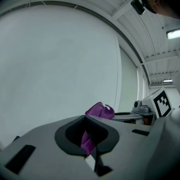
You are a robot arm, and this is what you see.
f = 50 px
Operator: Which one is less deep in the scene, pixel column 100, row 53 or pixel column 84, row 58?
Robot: pixel column 84, row 58
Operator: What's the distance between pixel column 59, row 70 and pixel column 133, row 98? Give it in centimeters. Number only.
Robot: 188.4
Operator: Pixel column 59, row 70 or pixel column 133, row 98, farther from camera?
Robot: pixel column 133, row 98
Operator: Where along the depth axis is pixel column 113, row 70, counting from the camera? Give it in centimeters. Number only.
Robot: 58.6
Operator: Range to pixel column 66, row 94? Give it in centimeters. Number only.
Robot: 34.2
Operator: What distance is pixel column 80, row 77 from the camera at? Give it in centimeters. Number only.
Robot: 39.0
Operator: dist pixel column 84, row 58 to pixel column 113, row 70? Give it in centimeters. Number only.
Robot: 37.2
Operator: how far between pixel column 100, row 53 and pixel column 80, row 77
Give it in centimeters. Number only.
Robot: 36.1
